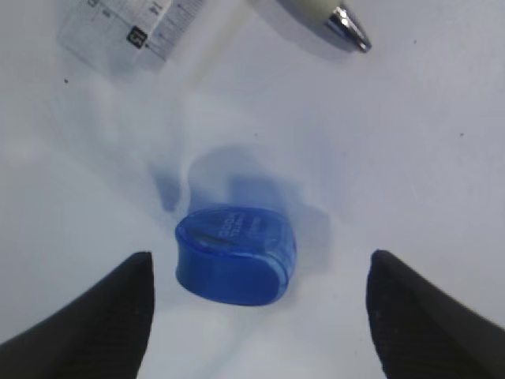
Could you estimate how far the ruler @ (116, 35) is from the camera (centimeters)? 12.6 centimeters
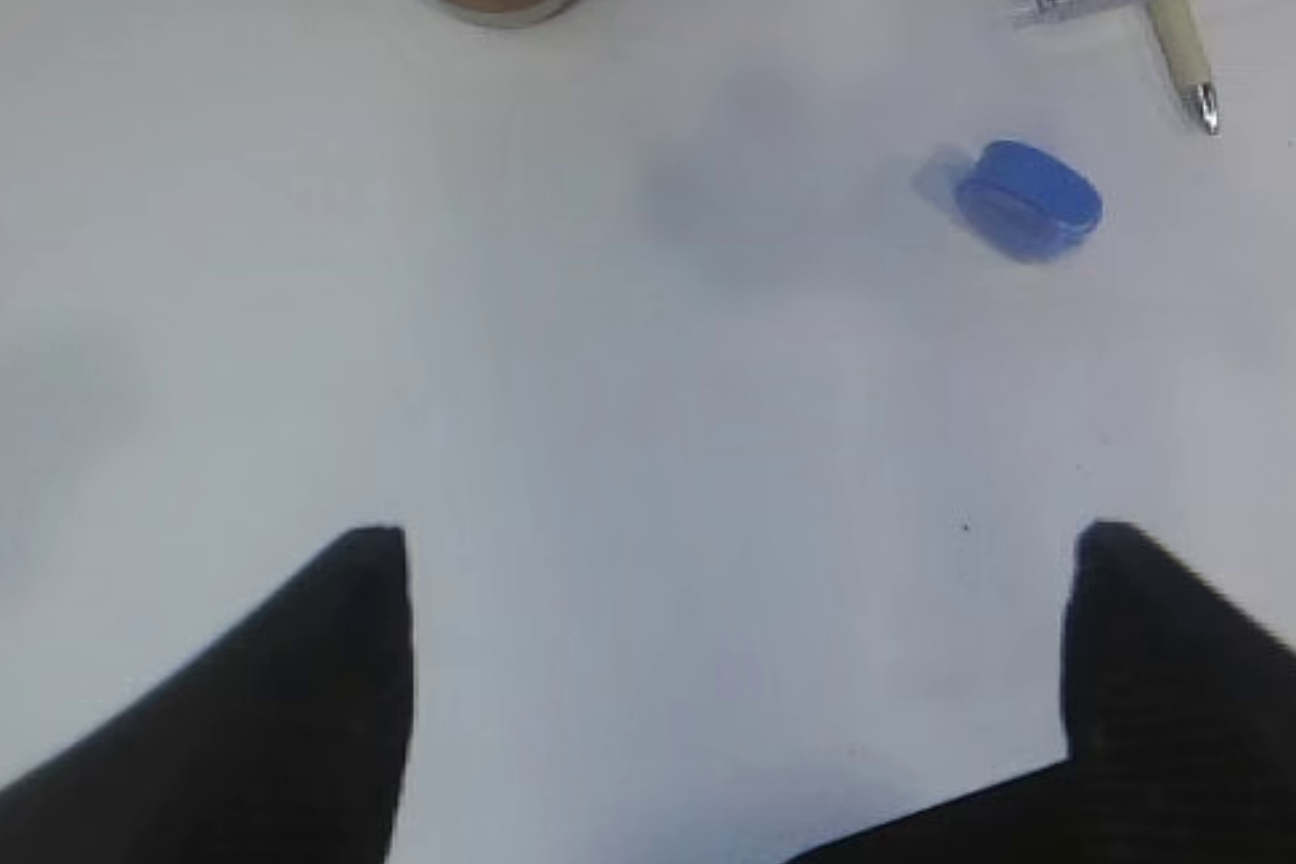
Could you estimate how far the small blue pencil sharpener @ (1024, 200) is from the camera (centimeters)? 37.6 centimeters
